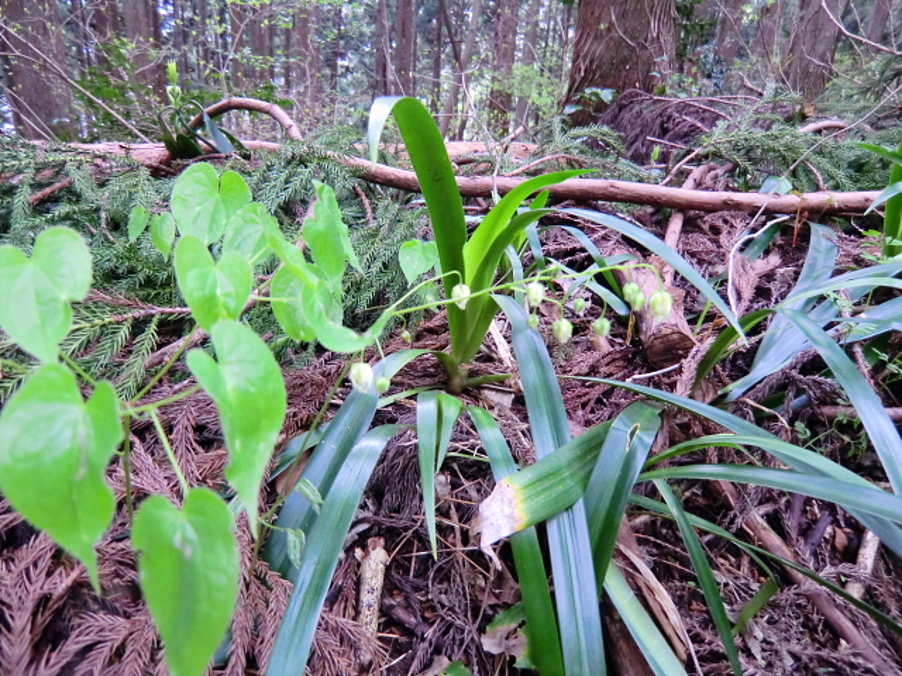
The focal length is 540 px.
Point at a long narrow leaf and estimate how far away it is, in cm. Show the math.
Position in the image: (431, 186)
Edge pixels: (398, 96), (462, 344)
Apparent size = √((462 − 398)² + (344 − 96)²) = 256 px
Real size ≈ 20.0 cm
Distance = focal length × real size / apparent size = 540 × 20.0 / 256 = 42.2 cm
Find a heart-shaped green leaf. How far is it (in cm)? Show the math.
Position in the image: (244, 402)
Edge pixels: (230, 320), (255, 531)
Apparent size = √((255 − 230)² + (531 − 320)²) = 212 px
Real size ≈ 7.3 cm
Distance = focal length × real size / apparent size = 540 × 7.3 / 212 = 18.6 cm
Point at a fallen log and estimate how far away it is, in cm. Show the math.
Position in the image: (558, 192)
Edge pixels: (73, 147), (863, 209)
Apparent size = √((863 − 73)² + (209 − 147)²) = 792 px
Real size ≈ 96.1 cm
Distance = focal length × real size / apparent size = 540 × 96.1 / 792 = 65.5 cm
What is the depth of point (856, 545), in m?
0.42
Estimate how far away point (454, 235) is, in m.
0.45
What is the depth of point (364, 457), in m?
0.36
